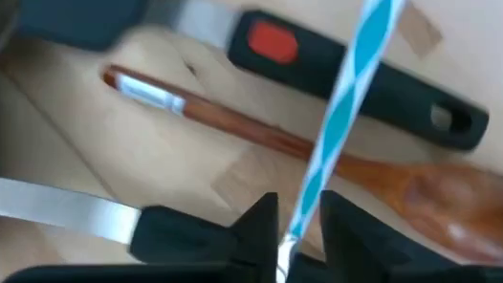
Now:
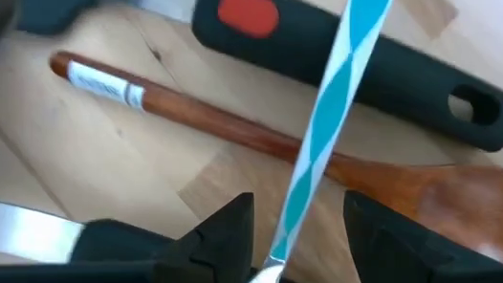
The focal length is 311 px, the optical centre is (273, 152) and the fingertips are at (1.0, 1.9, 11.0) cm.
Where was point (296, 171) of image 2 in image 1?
[310, 169]
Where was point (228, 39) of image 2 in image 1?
[257, 63]
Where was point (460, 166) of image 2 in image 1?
[439, 165]
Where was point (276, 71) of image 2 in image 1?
[293, 86]
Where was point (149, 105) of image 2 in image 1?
[189, 113]
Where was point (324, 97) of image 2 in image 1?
[334, 112]
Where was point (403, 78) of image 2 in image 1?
[395, 96]
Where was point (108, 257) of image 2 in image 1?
[163, 236]
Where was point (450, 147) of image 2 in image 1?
[432, 149]
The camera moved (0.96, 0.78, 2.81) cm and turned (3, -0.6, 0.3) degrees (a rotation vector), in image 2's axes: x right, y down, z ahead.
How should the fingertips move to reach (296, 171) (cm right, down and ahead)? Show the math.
Match in image 1: (310, 169)
Lens distortion: small
With the camera's turn undone = (310, 169) rotated by (-3, 0.6, -0.3) degrees = (314, 185)
Parallax in x = 314 − 296 = 18 px
Pixels from centre = 314 − 273 = 41 px
Depth = (focal length × move right − pixels from centre × move ahead) / parallax = (311 × 0.96 − 41 × 2.81) / 18 = (298.56 − 115.21) / 18 = 183.35 / 18 = 10.2 cm
Right of the camera = (x − centre x) × depth / focal length = (296 − 273) × 10.2 / 311 = 0.8 cm
Down from the camera = (y − centre y) × depth / focal length = (171 − 152) × 10.2 / 311 = 0.6 cm
Offset = (right, down, depth) − fingertips = (0.8, 0.6, 10.2) − (1.0, 1.9, 11.0) = (-0.2, -1.3, -0.8) cm
Would the fingertips close on that exact spot? maybe
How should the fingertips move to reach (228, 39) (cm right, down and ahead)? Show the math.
Match in image 1: (257, 63)
Lens distortion: small
With the camera's turn undone = (257, 63) rotated by (-3, 0.6, -0.3) degrees = (260, 80)
Parallax in y = 80 − 39 = 41 px
Pixels from centre = 80 − 152 = -72 px
Depth = (focal length × move down − pixels from centre × move ahead) / parallax = (311 × 0.78 − (-72) × 2.81) / 41 = (242.58 − (-202.32)) / 41 = 444.9 / 41 = 10.9 cm
Right of the camera = (x − centre x) × depth / focal length = (228 − 273) × 10.9 / 311 = -1.6 cm
Down from the camera = (y − centre y) × depth / focal length = (39 − 152) × 10.9 / 311 = -4.0 cm
Offset = (right, down, depth) − fingertips = (-1.6, -4.0, 10.9) − (1.0, 1.9, 11.0) = (-2.6, -5.9, -0.1) cm
Would the fingertips close on that exact spot? no
